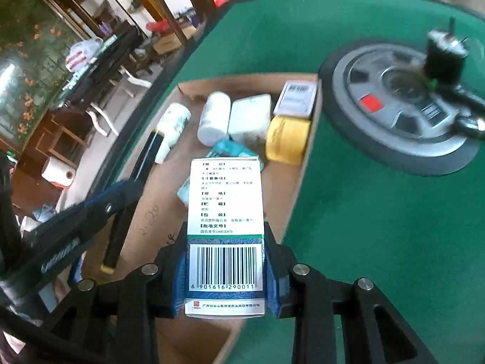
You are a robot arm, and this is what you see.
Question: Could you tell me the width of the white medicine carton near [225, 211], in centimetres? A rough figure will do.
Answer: approximately 3 centimetres

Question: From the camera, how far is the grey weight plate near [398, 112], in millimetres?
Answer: approximately 163 millimetres

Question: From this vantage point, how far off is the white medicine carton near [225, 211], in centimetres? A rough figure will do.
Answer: approximately 9 centimetres

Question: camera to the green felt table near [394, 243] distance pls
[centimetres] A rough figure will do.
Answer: approximately 12 centimetres

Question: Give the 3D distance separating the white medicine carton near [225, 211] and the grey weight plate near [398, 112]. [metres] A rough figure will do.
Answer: approximately 0.21 metres

